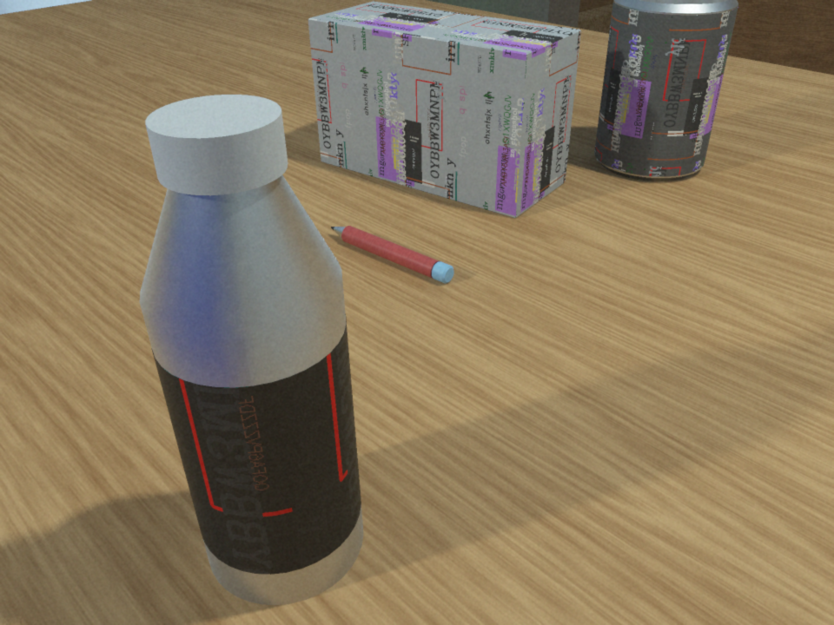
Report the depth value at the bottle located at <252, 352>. 171 mm.
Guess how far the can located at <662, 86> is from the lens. 447 mm.
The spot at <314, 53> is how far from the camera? 476 mm.
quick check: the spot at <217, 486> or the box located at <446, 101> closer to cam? The spot at <217, 486>.
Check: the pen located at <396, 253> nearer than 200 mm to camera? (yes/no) No.
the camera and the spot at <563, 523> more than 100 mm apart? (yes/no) Yes.
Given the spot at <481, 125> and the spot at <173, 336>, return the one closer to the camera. The spot at <173, 336>.
